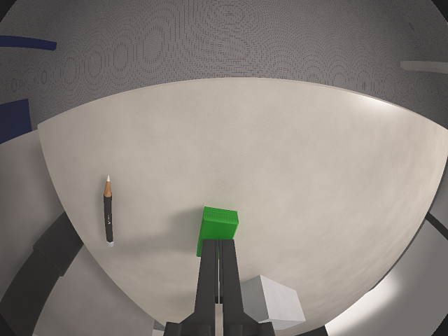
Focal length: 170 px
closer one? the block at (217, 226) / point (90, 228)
the block at (217, 226)
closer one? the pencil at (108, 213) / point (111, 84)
the pencil at (108, 213)
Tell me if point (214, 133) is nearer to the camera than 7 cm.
no
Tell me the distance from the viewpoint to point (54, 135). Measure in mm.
90 mm
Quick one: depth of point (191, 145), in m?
0.102 m
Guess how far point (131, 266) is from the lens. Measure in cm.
15.4 cm
